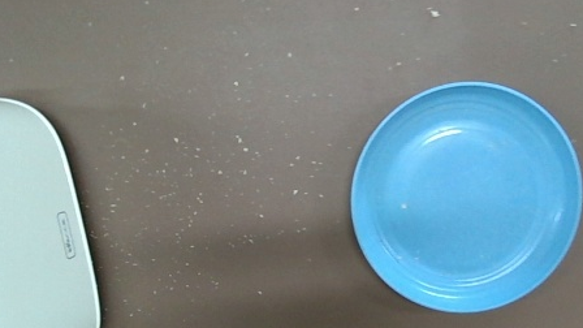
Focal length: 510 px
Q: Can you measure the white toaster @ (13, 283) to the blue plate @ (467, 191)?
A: About 34.8cm, straight-line.
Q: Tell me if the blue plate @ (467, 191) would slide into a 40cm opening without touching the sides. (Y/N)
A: Y
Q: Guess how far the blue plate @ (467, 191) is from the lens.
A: The blue plate @ (467, 191) sits about 44.4cm away.
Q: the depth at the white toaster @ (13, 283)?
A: Estimated at 32.3cm.
